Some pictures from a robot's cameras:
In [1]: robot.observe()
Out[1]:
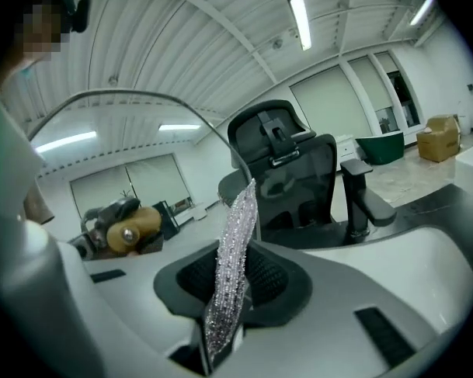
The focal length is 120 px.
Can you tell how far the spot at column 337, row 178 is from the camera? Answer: around 1.95 m
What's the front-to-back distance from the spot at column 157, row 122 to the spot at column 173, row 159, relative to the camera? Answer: around 1.75 m
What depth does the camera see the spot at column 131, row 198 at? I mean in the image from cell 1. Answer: around 0.10 m
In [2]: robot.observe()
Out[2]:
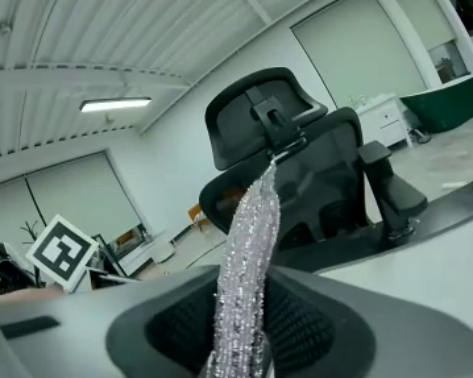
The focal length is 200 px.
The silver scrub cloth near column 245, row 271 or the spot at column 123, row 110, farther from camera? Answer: the spot at column 123, row 110
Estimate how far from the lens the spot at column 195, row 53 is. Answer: around 2.82 m
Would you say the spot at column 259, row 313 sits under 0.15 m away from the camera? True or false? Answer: true
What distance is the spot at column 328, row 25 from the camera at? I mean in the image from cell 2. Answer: around 2.36 m
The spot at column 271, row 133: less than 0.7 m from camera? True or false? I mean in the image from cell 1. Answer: true
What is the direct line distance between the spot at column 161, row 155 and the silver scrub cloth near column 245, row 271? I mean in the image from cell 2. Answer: around 4.75 m
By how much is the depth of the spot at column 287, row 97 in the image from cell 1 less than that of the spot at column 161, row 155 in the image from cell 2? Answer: 2.06 m
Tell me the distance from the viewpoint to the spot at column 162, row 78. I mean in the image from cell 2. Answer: around 2.98 m
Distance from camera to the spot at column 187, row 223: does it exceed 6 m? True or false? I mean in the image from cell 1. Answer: false
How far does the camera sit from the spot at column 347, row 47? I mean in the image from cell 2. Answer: around 2.39 m
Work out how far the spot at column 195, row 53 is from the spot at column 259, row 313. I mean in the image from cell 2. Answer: around 3.63 m
